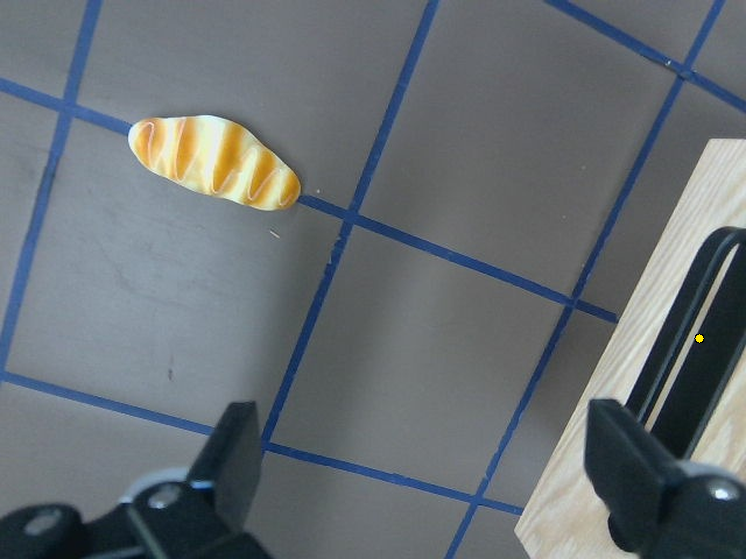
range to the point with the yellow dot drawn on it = 299 mm
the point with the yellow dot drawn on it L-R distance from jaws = Right by 160 mm
